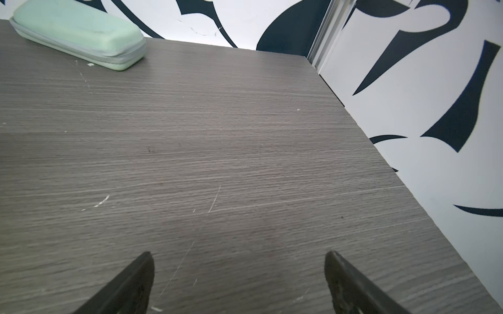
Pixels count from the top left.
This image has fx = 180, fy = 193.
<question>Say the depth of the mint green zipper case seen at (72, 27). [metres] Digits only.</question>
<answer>0.220</answer>
